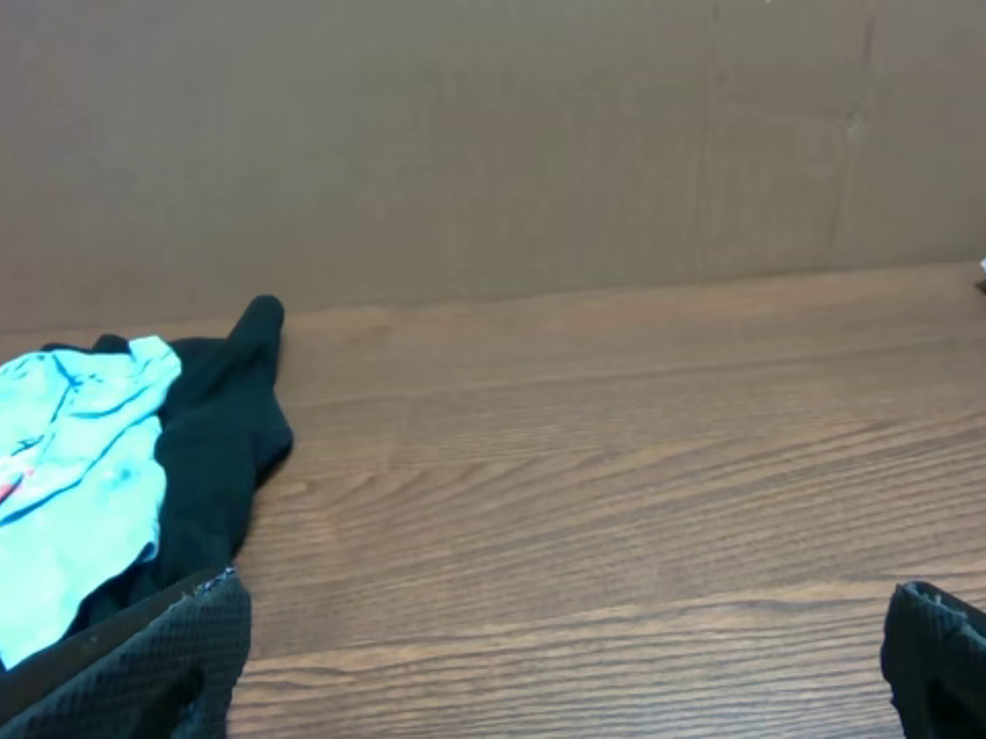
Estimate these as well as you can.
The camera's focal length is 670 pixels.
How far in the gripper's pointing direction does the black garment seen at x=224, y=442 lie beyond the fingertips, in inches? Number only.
9.6
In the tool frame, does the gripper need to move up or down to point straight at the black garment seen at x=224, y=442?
down
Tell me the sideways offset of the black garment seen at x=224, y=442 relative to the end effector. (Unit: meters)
left: 0.193
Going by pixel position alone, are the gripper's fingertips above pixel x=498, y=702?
yes
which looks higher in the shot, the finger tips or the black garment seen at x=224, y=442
the black garment seen at x=224, y=442
